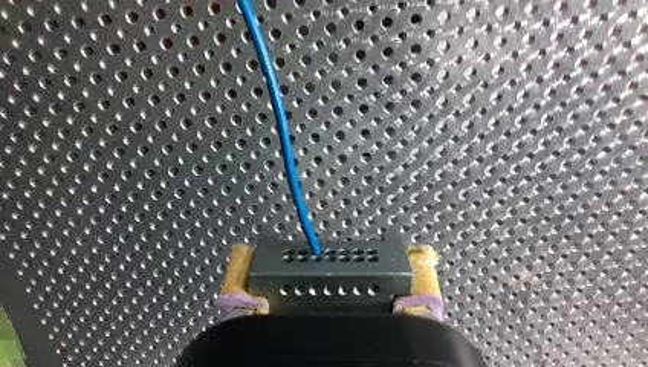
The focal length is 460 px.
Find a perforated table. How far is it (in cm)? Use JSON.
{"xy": [497, 152], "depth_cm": 37.0}
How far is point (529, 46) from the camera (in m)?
0.332
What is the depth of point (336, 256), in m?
0.119
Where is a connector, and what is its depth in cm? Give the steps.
Position in the image: (329, 263)
Endpoints: (245, 273), (411, 273)
Span in pixels = 411 - 245 = 166 px
Actual span ≈ 4.1 cm
Distance = focal length · actual span / span in pixels = 460 · 4.1 / 166 = 11.4 cm
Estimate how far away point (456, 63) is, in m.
0.340
